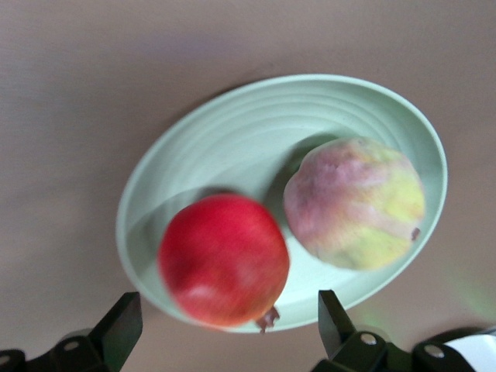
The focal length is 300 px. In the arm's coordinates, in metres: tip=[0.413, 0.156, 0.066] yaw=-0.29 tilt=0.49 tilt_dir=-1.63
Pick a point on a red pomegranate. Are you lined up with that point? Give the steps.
Red pomegranate: pixel (223, 260)
Spot straight below the gripper: (230, 296)
Gap right in the picture ≈ -0.002 m
Gap up in the picture ≈ 0.028 m
Picture right, in the arm's axes = (cos(yaw), sin(yaw)) = (cos(-0.29), sin(-0.29)) = (0.958, -0.286)
Picture up, in the arm's axes = (-sin(yaw), cos(yaw)) = (0.286, 0.958)
Move = gap right × picture right + gap up × picture up = -0.002 × (0.958, -0.286) + 0.028 × (0.286, 0.958) = (0.006, 0.027) m
Goal = tip + move = (0.413, 0.156) + (0.006, 0.027) = (0.419, 0.183) m
Distance to move = √(0.006² + 0.027²) = 0.028 m
Lined up (within 0.02 m)? 0.028 ≥ 0.02, so no
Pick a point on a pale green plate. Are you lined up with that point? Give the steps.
Pale green plate: pixel (232, 147)
Spot straight below the gripper: (230, 296)
Gap right in the picture ≈ 0.010 m
Gap up in the picture ≈ 0.058 m
Picture right, in the arm's axes = (cos(yaw), sin(yaw)) = (cos(-0.29), sin(-0.29)) = (0.958, -0.286)
Picture up, in the arm's axes = (-sin(yaw), cos(yaw)) = (0.286, 0.958)
Move = gap right × picture right + gap up × picture up = 0.010 × (0.958, -0.286) + 0.058 × (0.286, 0.958) = (0.026, 0.053) m
Goal = tip + move = (0.413, 0.156) + (0.026, 0.053) = (0.439, 0.209) m
Distance to move = √(0.026² + 0.053²) = 0.059 m
Lined up (within 0.02 m)? 0.059 ≥ 0.02, so no
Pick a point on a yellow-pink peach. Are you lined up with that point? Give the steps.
Yellow-pink peach: pixel (355, 203)
Spot straight below the gripper: (230, 296)
Gap right in the picture ≈ 0.065 m
Gap up in the picture ≈ 0.052 m
Picture right, in the arm's axes = (cos(yaw), sin(yaw)) = (cos(-0.29), sin(-0.29)) = (0.958, -0.286)
Picture up, in the arm's axes = (-sin(yaw), cos(yaw)) = (0.286, 0.958)
Move = gap right × picture right + gap up × picture up = 0.065 × (0.958, -0.286) + 0.052 × (0.286, 0.958) = (0.077, 0.031) m
Goal = tip + move = (0.413, 0.156) + (0.077, 0.031) = (0.490, 0.187) m
Distance to move = √(0.077² + 0.031²) = 0.083 m
Lined up (within 0.02 m)? 0.083 ≥ 0.02, so no
